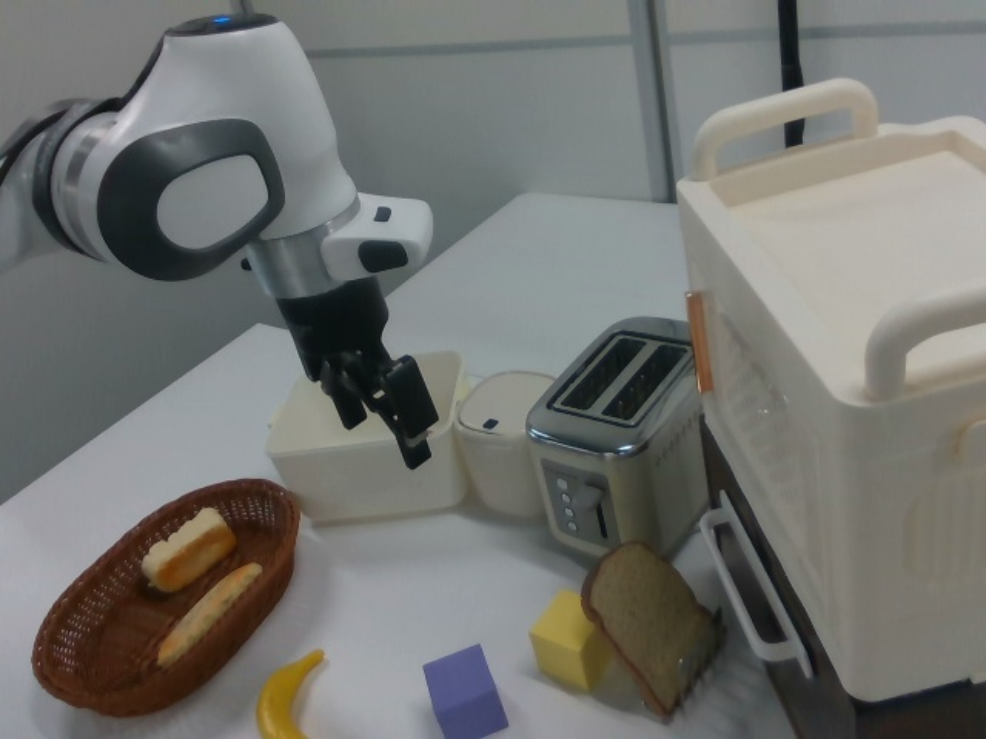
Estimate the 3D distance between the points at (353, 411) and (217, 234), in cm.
27.0
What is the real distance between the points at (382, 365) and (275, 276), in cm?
10.2
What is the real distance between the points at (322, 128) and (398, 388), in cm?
18.7
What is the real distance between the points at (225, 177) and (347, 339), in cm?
16.3
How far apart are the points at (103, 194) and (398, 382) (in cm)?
23.5
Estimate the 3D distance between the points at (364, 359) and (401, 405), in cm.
4.5
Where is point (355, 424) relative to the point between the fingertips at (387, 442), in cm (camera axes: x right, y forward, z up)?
-3.1, 2.7, 1.4
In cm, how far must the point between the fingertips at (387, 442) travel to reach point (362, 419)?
4.4
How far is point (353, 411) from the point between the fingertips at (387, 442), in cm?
4.6
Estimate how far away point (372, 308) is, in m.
0.676
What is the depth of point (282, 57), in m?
0.572
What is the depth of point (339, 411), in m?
0.786
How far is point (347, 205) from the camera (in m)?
0.633
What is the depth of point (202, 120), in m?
0.549
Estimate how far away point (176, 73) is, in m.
0.551
